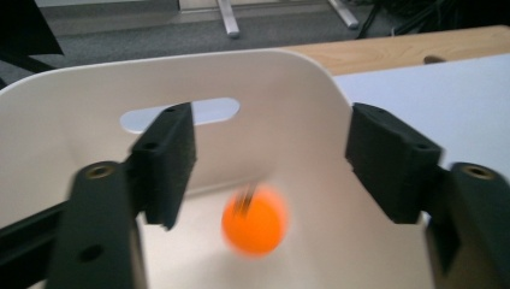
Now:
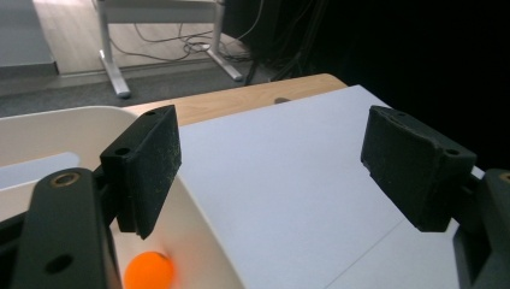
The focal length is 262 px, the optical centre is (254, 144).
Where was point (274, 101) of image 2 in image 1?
[424, 60]
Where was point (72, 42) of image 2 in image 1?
out of view
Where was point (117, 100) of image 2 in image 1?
[226, 39]
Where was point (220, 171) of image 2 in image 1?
hidden
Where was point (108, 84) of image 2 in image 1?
[220, 23]
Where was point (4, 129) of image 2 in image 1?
[184, 68]
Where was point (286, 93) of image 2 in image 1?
[441, 50]
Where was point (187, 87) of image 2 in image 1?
[295, 31]
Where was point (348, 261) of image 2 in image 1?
out of view
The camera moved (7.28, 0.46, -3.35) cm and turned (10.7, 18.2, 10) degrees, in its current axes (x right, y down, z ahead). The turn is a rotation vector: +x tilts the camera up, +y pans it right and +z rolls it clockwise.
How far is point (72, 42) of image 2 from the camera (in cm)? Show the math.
In image 1: out of view, so can't triangulate
Depth ≈ 178.4 cm
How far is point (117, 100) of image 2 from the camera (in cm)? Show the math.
In image 1: (226, 39)
Lens distortion: small
Corrected for the turn = (226, 39) rotated by (-10.7, -18.2, -10) degrees = (125, 99)
Disparity in x = 125 - 117 = 8 px, too small to triangulate
Depth ≈ 145.4 cm
